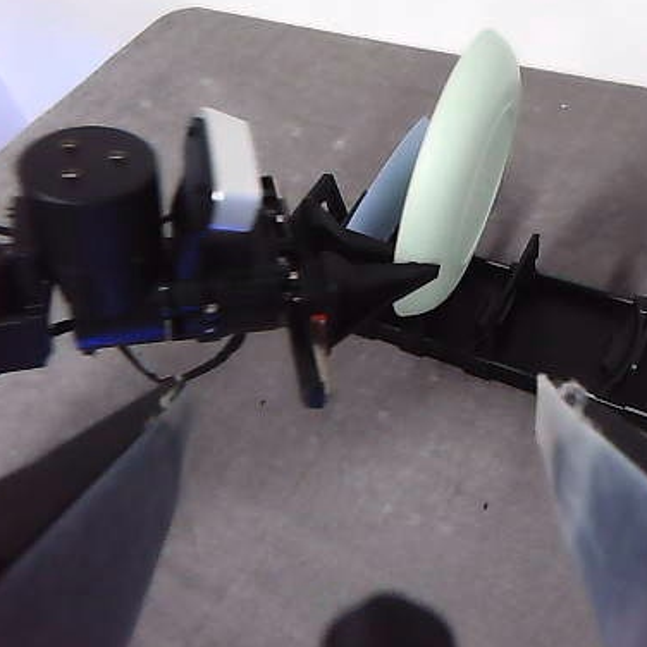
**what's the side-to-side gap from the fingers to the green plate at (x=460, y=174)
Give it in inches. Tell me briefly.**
Something like 2.0 inches right.

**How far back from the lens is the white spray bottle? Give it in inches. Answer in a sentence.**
I'd need a view that shows the white spray bottle, and this one doesn't.

